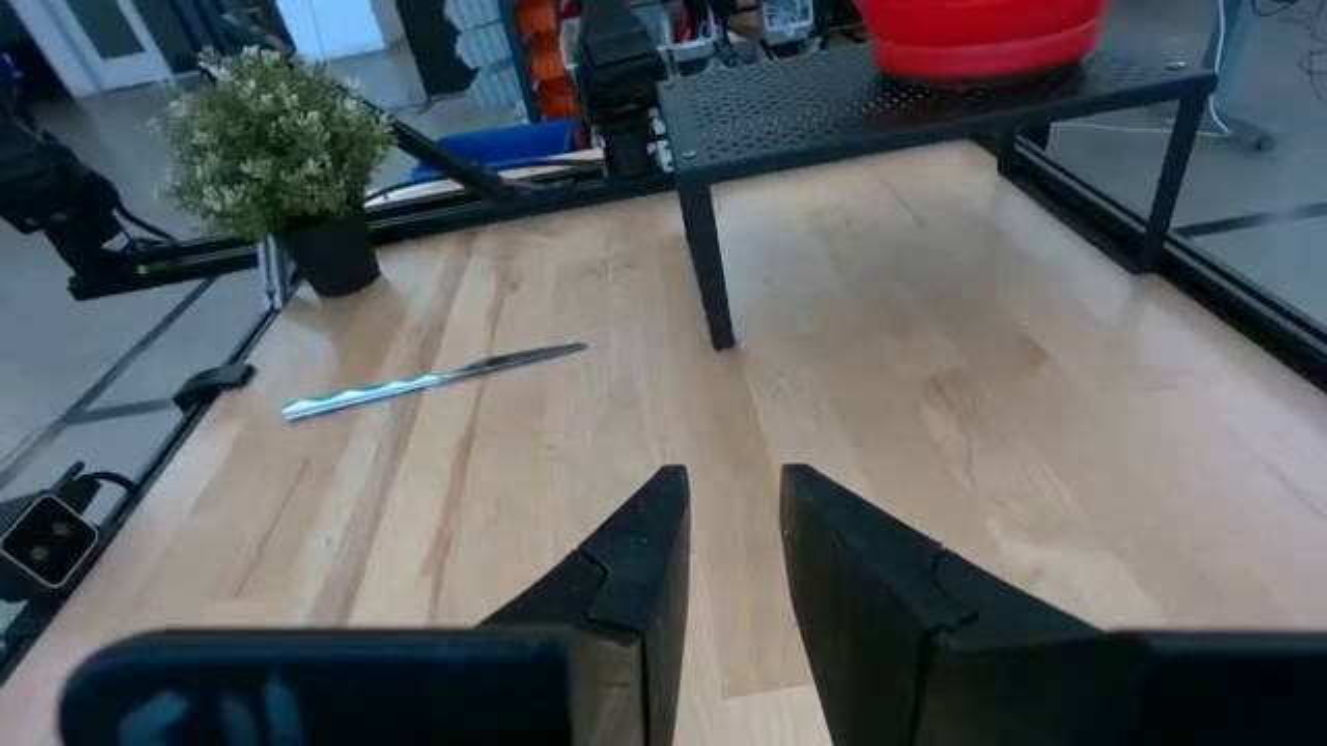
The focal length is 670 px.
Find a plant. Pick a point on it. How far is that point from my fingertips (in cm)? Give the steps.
Where the fingertips would meet: at (731, 490), depth ≈ 10.9 cm
Plant: at (278, 141), depth ≈ 53.5 cm
Forward = object depth − fingertip depth = 53.5 − 10.9 = 42.6 cm
Right of the fingertips ≈ -32.2 cm
Down from the fingertips ≈ -20.7 cm
Straight-line distance = √(forward² + right² + down²) = √(42.6² + (-32.2)² + (-20.7)²) = 57.3 cm
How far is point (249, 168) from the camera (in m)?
0.524
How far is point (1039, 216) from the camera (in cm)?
55.9
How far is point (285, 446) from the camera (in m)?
0.473
